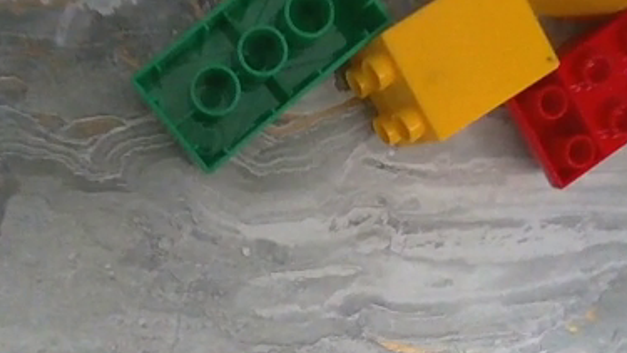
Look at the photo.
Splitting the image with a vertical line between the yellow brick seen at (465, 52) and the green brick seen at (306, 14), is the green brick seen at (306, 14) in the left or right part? left
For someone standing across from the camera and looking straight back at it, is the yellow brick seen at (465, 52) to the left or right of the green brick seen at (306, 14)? left
